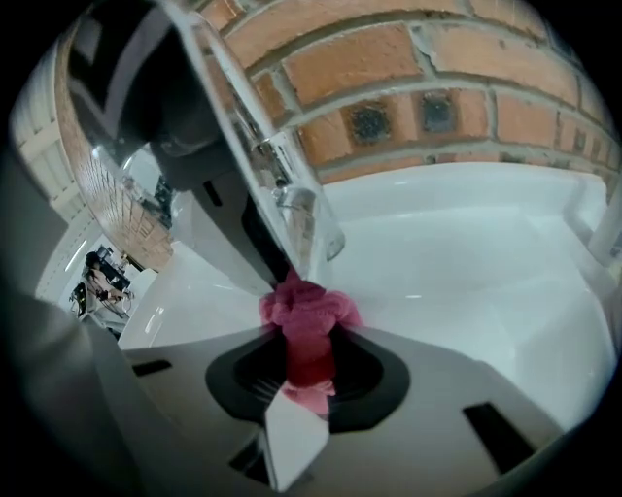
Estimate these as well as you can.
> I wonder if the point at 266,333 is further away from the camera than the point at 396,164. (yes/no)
No.
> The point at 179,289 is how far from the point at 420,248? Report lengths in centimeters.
43.5 centimetres.
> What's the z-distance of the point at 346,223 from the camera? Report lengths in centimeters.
15.7 centimetres.
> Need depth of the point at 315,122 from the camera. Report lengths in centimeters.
11.5 centimetres.
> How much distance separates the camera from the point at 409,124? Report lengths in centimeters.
9.3 centimetres.
